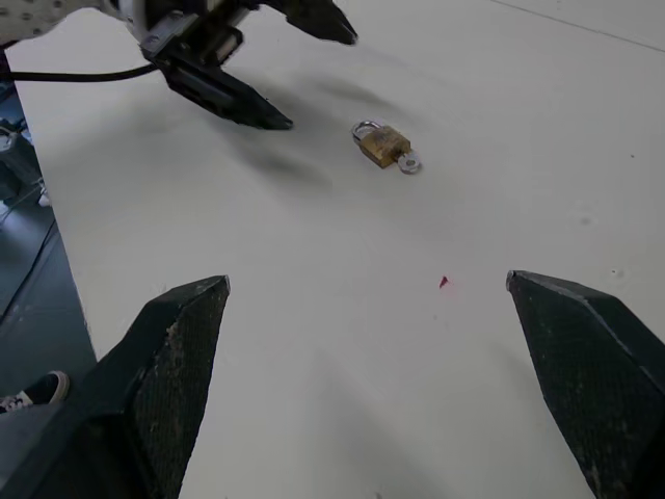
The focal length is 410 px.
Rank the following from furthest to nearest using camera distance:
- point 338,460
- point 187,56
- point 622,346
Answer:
point 187,56 > point 338,460 > point 622,346

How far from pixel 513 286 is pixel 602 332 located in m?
0.03

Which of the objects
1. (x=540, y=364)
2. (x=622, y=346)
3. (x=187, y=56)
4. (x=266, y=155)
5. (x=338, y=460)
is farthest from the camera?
(x=266, y=155)

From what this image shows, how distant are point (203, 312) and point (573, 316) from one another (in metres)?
0.07

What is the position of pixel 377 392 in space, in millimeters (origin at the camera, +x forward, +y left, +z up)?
(168, -21, -59)

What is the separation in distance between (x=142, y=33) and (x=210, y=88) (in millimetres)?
51

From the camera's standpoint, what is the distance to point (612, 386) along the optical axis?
6.5 centimetres

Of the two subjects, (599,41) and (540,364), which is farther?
(599,41)

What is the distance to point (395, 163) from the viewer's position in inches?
9.90

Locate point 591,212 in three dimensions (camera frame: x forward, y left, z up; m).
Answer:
(0.204, -0.133, 0.018)

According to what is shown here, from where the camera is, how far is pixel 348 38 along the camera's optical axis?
24.9cm

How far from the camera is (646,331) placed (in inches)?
2.62

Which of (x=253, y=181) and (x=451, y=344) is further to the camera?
(x=253, y=181)

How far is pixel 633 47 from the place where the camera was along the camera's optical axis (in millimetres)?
276

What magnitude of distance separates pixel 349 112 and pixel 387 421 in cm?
20.8

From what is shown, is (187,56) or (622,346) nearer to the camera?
(622,346)

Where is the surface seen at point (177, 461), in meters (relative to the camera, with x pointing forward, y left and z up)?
(0.070, 0.026, -0.036)

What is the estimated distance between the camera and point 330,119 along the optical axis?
0.29 m

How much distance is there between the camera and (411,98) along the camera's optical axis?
285mm

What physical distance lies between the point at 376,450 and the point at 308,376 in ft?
0.14

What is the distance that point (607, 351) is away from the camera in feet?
0.22

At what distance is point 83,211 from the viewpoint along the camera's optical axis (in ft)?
0.93

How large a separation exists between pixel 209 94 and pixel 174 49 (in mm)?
28
